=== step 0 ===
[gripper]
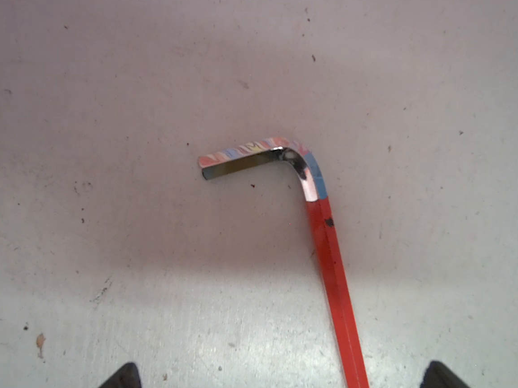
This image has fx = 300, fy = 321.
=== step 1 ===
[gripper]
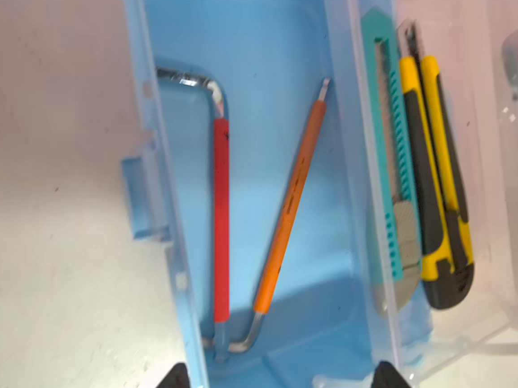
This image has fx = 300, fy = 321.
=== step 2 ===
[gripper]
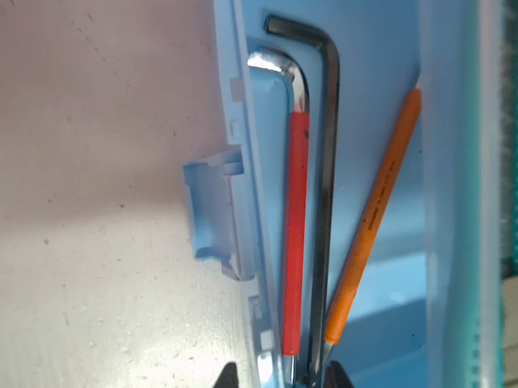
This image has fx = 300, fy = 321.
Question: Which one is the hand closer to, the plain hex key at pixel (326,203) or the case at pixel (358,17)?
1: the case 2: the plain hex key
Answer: 2

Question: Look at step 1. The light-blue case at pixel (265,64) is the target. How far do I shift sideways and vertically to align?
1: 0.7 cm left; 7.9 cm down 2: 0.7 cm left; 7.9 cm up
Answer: 2

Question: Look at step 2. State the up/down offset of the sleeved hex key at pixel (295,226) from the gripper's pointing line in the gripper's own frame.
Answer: 0.3 cm up

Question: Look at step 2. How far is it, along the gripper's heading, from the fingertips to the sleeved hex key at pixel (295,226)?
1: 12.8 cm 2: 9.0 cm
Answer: 2

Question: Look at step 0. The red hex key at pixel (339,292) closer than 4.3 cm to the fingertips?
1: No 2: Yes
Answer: 1

